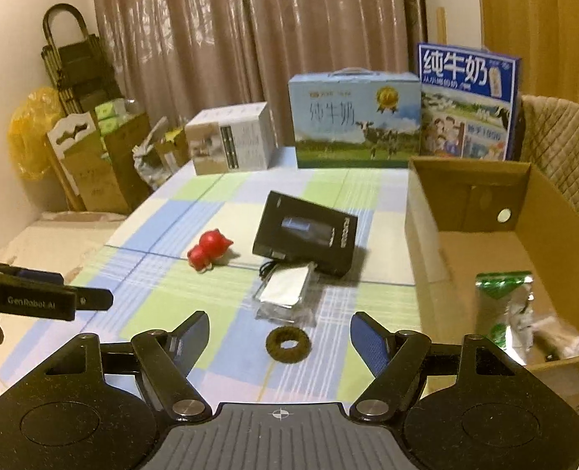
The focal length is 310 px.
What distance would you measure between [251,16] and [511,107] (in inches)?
51.45

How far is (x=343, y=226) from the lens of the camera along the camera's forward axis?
1.338ft

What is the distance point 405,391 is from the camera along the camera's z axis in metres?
0.062

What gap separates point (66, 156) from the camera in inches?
42.65

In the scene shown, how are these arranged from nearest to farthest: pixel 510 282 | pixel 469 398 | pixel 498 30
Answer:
pixel 469 398
pixel 510 282
pixel 498 30

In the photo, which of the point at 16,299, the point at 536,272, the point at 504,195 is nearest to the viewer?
the point at 16,299

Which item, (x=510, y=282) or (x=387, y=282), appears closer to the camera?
(x=510, y=282)

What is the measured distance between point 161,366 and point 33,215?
1892 millimetres

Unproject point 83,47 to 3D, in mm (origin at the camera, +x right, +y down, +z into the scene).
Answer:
(-1283, -1203, 1396)

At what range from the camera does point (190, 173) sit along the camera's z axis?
0.756 metres

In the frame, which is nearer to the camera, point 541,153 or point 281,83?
point 541,153

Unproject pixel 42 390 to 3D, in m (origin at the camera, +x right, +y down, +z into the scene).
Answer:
(-0.055, 0.035, 0.047)

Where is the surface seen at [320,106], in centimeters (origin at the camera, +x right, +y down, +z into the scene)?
(6.5, -26.3, 60.3)

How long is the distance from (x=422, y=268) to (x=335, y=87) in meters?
0.411

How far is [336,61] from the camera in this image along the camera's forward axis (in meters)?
1.382

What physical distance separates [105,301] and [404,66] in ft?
4.837

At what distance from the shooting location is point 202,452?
0.043 metres

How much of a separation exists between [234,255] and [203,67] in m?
1.442

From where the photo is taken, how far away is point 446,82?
1.746 ft

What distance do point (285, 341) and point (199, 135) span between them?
0.522m

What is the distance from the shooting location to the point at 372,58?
1.280 metres

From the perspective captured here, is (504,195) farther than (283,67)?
No

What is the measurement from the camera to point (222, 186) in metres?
0.678
